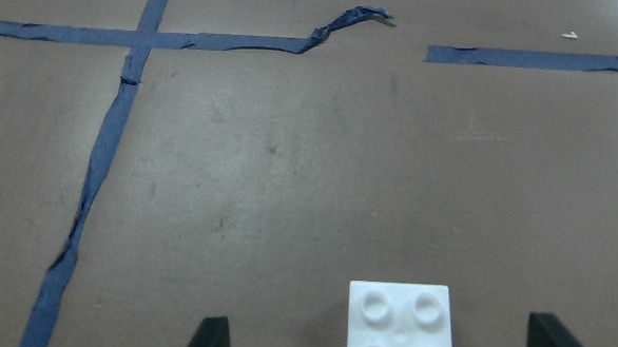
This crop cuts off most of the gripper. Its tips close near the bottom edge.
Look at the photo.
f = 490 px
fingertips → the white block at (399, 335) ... 13 mm.
